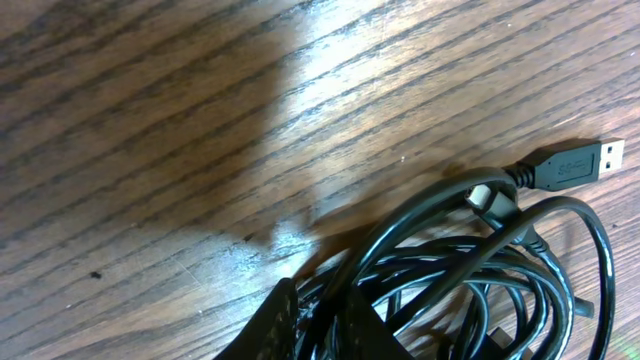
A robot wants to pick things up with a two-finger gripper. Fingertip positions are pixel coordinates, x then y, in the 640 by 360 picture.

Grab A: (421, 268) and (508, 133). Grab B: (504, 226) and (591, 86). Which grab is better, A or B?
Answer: B

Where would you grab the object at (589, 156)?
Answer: [[537, 208], [563, 116]]

